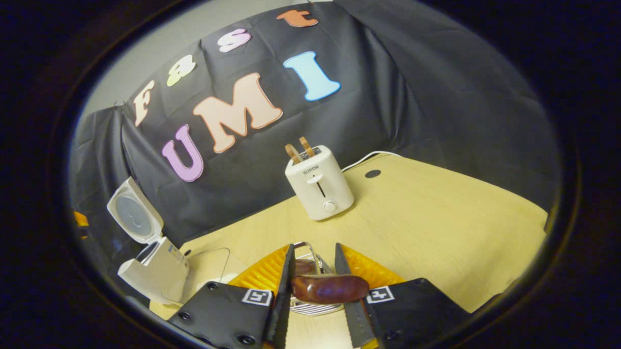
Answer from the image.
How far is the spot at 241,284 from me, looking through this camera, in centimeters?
7.0
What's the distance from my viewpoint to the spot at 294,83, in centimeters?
64.0
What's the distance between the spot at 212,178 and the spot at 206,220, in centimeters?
27.9
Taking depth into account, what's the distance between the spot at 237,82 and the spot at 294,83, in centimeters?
28.2
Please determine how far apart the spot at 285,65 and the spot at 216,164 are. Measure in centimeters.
63.6
